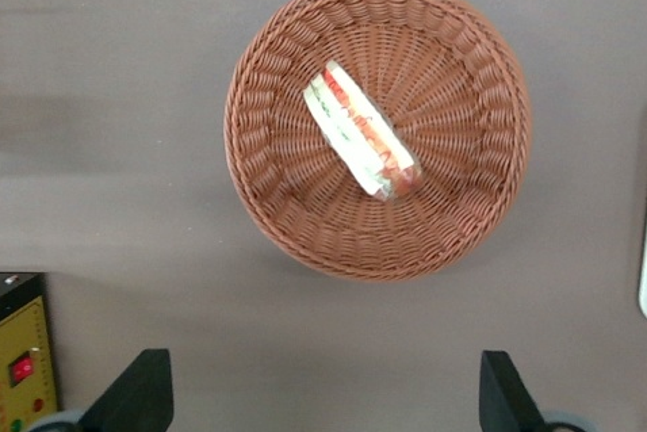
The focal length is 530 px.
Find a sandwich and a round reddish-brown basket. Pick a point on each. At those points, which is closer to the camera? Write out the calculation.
Sandwich: pixel (362, 130), depth ≈ 46.1 cm
Round reddish-brown basket: pixel (473, 102), depth ≈ 53.6 cm
Compare the depths: 46.1 < 53.6
Closer: sandwich
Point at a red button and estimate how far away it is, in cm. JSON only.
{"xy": [22, 369], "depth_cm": 55.1}
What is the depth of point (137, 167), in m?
0.566
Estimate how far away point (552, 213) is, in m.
0.571
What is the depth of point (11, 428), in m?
0.534
